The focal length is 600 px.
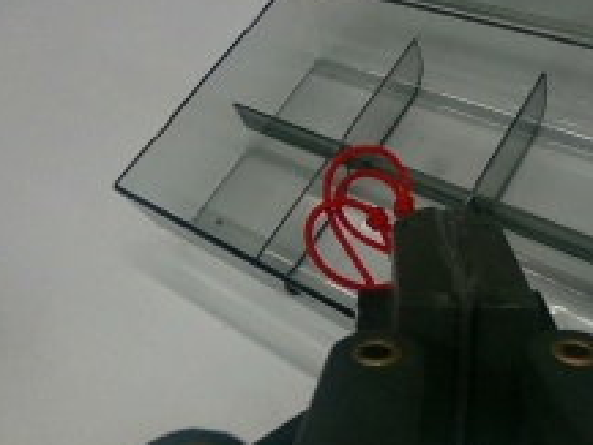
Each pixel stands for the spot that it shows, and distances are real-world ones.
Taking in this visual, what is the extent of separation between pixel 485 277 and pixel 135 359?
0.647 ft

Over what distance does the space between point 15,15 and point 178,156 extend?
24.8cm

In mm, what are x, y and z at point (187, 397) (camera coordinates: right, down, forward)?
(-40, 66, 232)

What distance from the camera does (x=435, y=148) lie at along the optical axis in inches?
9.50

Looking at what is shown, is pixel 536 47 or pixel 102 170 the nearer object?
pixel 536 47

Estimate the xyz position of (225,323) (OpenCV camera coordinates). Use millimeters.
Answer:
(-27, 40, 242)

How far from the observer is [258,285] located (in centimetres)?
24.5

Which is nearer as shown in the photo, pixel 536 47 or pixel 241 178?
pixel 536 47

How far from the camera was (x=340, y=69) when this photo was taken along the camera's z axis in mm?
284

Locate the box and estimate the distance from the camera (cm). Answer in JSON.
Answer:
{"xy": [277, 12], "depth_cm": 26.2}

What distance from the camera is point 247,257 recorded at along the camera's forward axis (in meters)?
0.197

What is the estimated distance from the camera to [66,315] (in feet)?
0.903

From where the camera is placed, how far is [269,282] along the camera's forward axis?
8.43 inches

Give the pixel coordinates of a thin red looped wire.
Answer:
(348, 222)

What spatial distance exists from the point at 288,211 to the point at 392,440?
0.200 m

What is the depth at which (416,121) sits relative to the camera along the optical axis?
25.2 cm

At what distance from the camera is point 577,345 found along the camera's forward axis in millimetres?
69

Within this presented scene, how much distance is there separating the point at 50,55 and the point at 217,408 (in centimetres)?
26.2

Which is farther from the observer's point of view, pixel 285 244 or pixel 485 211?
pixel 285 244
